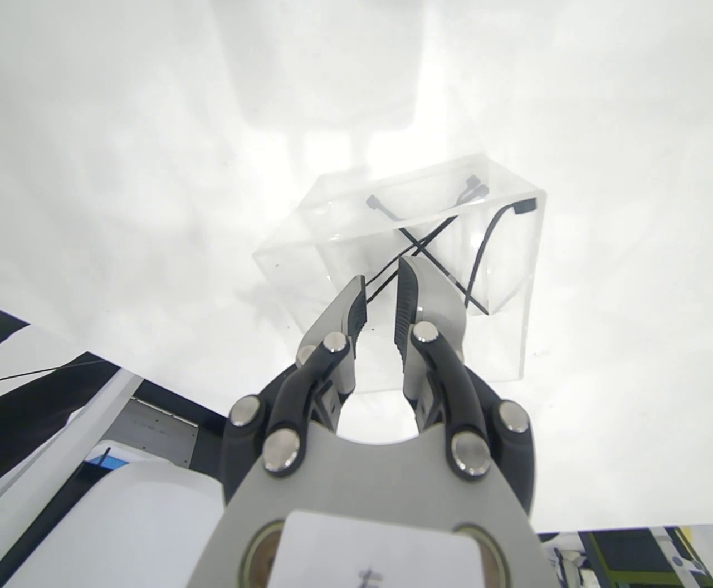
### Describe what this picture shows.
A robot gripper reaches toward a clear plastic container holding several thin black zip ties or cables on a white surface.

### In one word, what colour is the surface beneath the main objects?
White

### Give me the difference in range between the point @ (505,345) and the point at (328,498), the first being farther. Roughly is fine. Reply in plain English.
Along the viewing axis, the point @ (505,345) lies beyond the point at (328,498) by 11 cm.

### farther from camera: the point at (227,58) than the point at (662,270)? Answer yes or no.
No.

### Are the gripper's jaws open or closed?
Partly open

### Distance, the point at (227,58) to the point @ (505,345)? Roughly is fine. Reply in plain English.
The estimated distance from the point @ (505,345) to the point at (227,58) is 20 cm.

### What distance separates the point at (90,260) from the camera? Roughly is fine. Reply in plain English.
The camera sees the point at (90,260) at a depth of 14 cm.

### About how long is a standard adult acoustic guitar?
A standard adult acoustic guitar is about one metre long.

